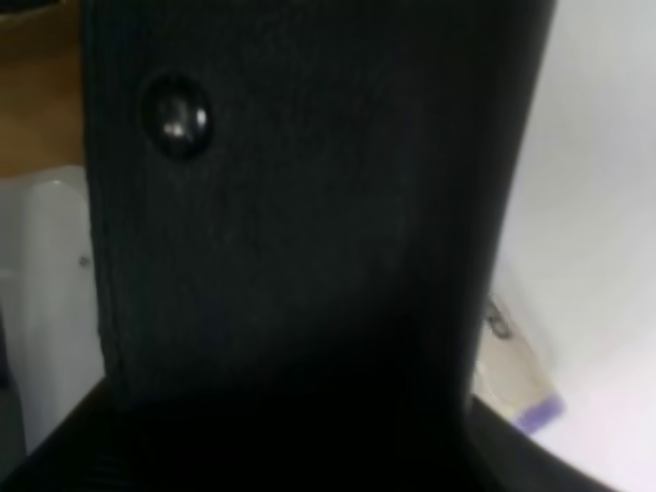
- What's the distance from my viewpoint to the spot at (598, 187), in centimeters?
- 34 centimeters
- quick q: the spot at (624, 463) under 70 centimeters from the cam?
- Yep
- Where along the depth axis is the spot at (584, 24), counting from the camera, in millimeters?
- 351 millimeters
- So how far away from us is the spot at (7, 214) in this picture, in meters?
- 0.40 meters
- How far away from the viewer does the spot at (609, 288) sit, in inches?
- 13 inches
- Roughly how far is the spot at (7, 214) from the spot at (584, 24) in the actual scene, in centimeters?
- 36 centimeters
